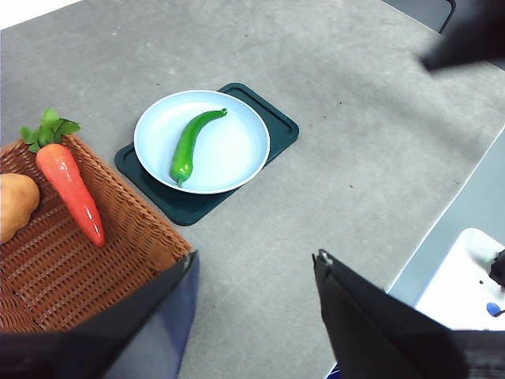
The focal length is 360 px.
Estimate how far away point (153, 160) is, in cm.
53.4
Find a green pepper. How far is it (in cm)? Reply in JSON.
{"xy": [181, 169], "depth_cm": 50.1}
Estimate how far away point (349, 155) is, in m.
0.598
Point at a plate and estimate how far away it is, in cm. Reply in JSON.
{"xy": [232, 148], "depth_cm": 56.9}
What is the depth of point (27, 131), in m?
0.454
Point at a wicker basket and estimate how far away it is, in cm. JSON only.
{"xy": [60, 279], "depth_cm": 41.4}
